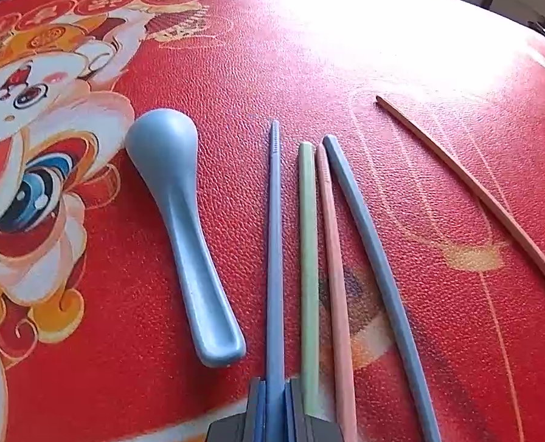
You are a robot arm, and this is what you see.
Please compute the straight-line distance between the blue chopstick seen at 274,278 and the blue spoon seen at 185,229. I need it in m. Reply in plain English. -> The 3D distance between the blue chopstick seen at 274,278 and the blue spoon seen at 185,229 comes to 0.041 meters.
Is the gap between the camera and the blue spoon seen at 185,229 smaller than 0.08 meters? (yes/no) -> no
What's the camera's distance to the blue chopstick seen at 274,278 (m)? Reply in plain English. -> Looking through the camera, the blue chopstick seen at 274,278 is about 0.147 meters away.
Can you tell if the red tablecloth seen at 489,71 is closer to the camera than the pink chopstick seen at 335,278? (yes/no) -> no
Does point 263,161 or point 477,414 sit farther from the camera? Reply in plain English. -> From the camera's viewpoint, the farther of point 263,161 and point 477,414 is point 263,161.
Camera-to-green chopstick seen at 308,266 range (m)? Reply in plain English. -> The depth of the green chopstick seen at 308,266 is 0.151 meters.
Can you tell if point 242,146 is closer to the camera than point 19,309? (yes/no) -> no
